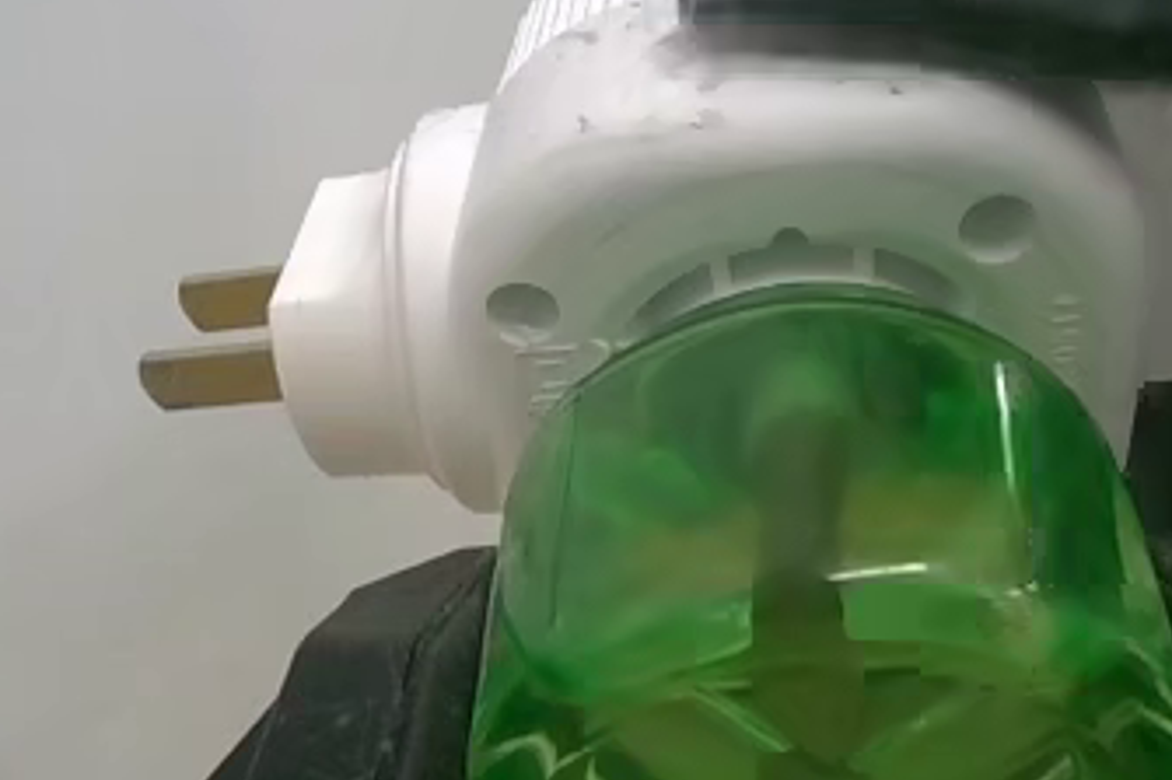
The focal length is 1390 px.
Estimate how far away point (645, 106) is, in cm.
8.8
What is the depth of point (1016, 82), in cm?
8.7
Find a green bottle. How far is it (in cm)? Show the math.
Position in the image: (830, 725)
Edge pixels: (488, 643), (1170, 643)
Size in the image = 1170 - 488 = 682 px
True size: about 3.7 cm
Distance = focal length * true size / size in the image = 1390 * 3.7 / 682 = 7.5 cm
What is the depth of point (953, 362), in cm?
8.5
